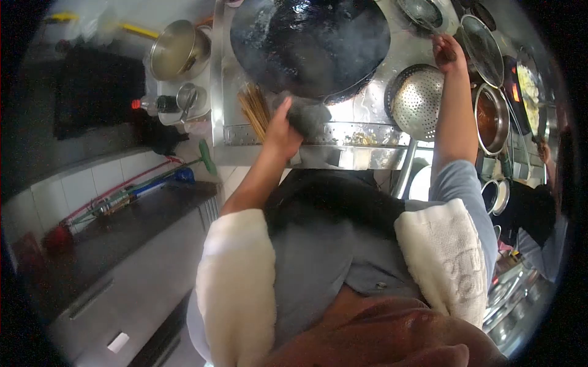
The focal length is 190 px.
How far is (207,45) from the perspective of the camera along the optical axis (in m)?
0.61

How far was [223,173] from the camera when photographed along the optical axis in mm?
1516

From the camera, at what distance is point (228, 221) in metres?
0.21

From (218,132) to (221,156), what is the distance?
10.0 centimetres

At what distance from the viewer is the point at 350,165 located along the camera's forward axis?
0.59 metres

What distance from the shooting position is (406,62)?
0.49 m

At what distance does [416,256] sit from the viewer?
13.0 cm

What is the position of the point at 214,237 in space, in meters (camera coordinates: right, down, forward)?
(-0.083, 0.073, 0.197)

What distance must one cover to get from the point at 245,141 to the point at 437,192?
62.9 centimetres

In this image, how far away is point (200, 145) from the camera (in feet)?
4.91

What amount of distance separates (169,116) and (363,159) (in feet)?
2.93

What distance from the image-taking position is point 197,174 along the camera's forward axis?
156.8 cm

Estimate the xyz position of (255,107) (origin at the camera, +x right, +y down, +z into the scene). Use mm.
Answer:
(-99, -219, 583)

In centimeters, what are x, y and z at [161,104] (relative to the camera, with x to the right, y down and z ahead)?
(-53.2, -30.0, 63.3)

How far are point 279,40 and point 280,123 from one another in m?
0.33

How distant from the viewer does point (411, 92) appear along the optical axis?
1.577ft
